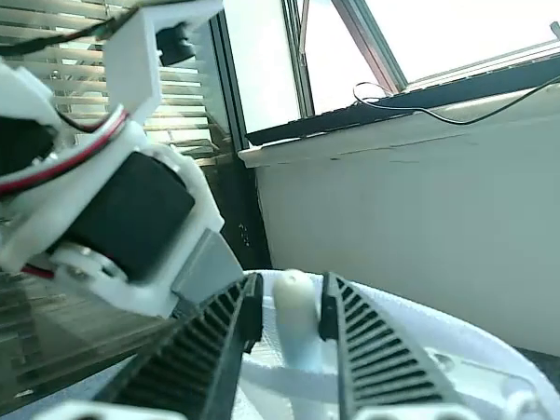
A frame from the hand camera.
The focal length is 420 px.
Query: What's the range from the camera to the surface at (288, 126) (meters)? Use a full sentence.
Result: From where the picture was taken, the surface at (288, 126) is about 0.614 meters away.
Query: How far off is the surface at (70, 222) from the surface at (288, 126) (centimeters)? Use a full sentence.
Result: distance from the surface at (288, 126) to the surface at (70, 222) is roughly 52.0 centimeters
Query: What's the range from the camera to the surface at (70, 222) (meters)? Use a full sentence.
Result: Looking through the camera, the surface at (70, 222) is about 0.114 meters away.
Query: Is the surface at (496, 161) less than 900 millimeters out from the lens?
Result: Yes
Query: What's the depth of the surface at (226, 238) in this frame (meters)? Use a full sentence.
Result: The distance from the camera to the surface at (226, 238) is 0.757 meters.
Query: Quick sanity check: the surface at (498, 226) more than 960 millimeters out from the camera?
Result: No
